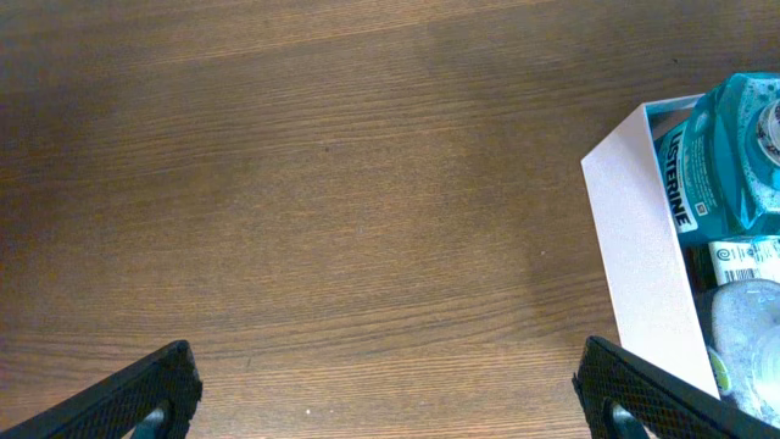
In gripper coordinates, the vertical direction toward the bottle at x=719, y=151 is up.
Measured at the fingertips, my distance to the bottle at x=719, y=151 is 186 mm.
